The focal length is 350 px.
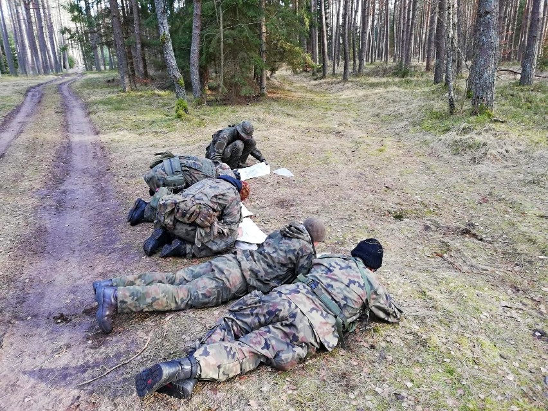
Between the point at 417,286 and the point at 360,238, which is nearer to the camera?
the point at 417,286

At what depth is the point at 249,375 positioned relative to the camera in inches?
114

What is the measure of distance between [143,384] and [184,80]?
20066mm

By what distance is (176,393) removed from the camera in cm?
258

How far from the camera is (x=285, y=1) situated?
684 inches

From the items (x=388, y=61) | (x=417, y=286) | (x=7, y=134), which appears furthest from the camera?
(x=388, y=61)

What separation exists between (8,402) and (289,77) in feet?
105

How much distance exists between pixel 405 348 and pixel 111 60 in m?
61.4

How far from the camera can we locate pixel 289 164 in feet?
28.9

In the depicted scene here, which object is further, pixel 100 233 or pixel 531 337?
pixel 100 233

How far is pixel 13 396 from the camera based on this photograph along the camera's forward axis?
273cm

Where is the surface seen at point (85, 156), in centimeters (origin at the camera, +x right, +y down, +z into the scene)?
(-524, -136, 977)

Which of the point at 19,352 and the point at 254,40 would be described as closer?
the point at 19,352

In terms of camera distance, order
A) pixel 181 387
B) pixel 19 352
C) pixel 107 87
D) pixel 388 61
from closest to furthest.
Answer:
pixel 181 387 < pixel 19 352 < pixel 107 87 < pixel 388 61

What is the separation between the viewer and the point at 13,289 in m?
4.14

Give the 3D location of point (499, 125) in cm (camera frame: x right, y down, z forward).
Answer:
(613, -219, 957)

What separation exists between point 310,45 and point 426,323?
41.0 m

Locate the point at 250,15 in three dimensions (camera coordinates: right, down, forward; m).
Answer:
(-1.06, -8.63, 15.95)

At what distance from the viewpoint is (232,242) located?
4.79 metres

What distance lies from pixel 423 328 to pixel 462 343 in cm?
35

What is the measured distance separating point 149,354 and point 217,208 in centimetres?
197

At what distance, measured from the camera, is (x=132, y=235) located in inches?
214

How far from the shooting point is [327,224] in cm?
591
